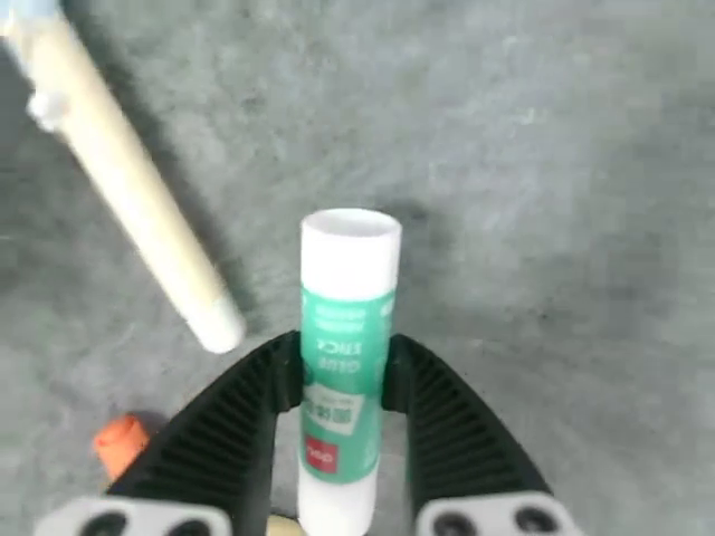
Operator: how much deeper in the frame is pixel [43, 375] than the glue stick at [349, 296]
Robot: 3.4 centimetres
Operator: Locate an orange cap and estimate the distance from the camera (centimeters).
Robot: [116, 442], 13.8 centimetres
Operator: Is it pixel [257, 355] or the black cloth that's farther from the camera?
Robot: I'd need a view that shows the black cloth, and this one doesn't.
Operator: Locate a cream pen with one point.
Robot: [129, 194]
